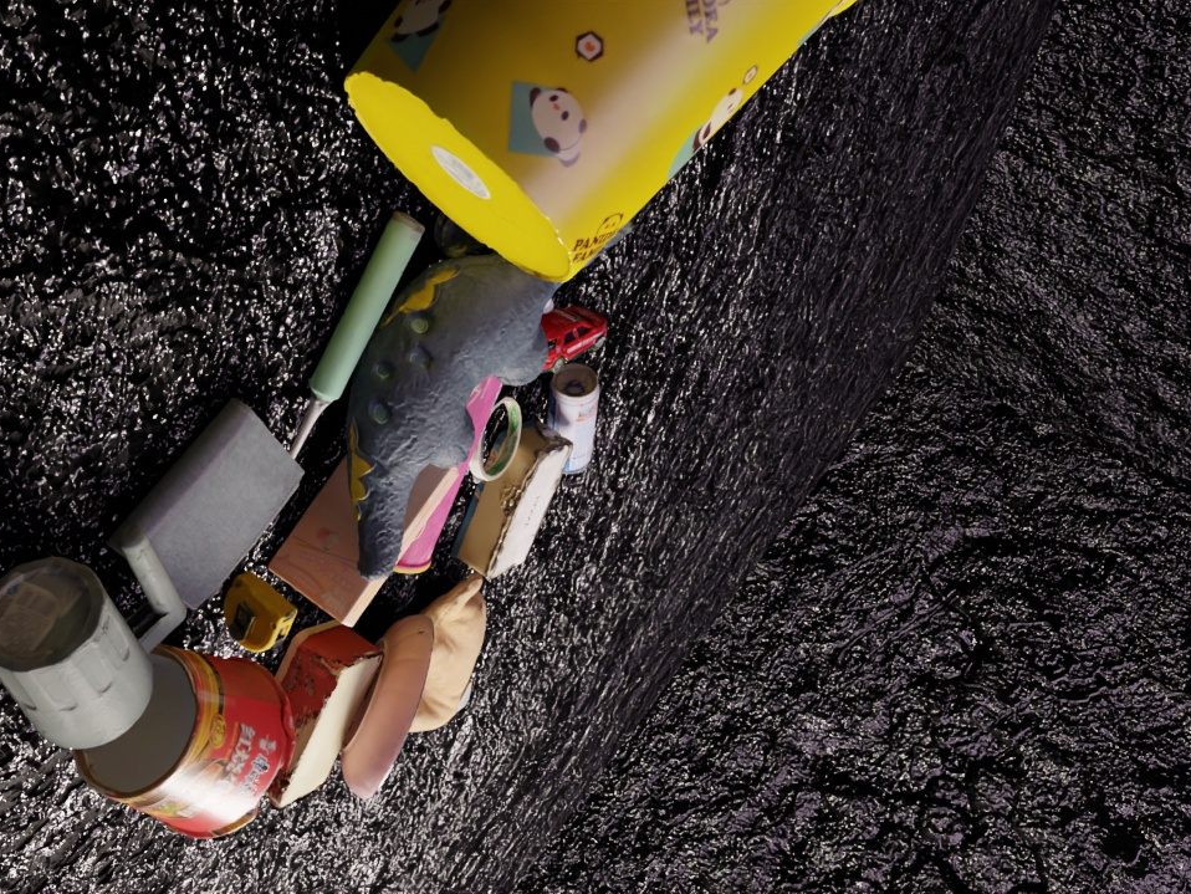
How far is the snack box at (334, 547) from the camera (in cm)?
94.2
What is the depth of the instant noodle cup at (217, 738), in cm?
83.4
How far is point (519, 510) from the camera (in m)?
1.214
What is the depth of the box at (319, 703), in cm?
108.8
